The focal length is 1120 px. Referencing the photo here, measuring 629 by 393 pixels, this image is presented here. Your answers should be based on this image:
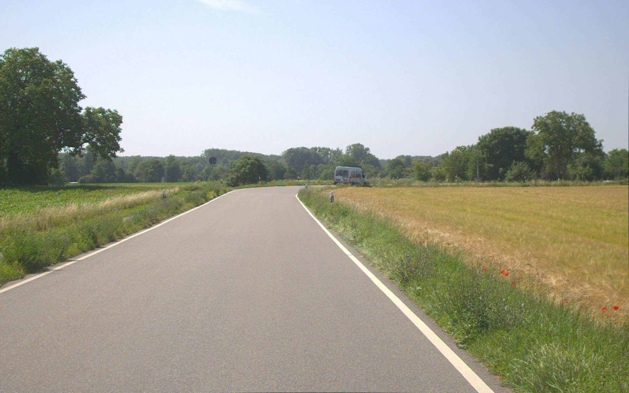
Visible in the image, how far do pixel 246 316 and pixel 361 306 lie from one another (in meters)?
1.74

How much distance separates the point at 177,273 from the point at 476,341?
8862 mm

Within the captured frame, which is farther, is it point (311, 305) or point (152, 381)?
point (311, 305)

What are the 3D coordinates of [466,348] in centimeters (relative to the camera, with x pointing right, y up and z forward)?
(141, -141, 1023)

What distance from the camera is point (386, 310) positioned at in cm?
1313

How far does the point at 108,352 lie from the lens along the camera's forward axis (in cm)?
984

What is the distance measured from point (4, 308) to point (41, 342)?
3.16 metres

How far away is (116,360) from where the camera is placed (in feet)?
30.9

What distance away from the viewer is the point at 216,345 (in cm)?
1025

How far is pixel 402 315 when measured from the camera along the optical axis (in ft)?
42.0

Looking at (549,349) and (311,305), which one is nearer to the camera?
(549,349)

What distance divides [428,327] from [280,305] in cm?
246

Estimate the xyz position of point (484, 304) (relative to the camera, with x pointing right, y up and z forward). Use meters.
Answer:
(1.57, -1.02, 10.24)

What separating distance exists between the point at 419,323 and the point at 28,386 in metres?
4.94

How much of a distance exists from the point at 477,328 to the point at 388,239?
13.4 metres

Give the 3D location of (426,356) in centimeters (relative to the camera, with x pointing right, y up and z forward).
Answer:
(100, -143, 988)

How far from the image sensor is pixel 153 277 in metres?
17.4

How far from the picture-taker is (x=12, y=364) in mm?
9512

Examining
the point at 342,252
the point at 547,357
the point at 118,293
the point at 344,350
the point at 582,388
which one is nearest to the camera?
the point at 582,388

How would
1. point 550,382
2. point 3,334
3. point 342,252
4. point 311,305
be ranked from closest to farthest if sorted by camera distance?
point 550,382 < point 3,334 < point 311,305 < point 342,252

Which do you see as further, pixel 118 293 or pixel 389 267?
pixel 389 267

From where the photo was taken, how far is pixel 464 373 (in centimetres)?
892

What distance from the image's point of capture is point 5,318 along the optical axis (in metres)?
12.6
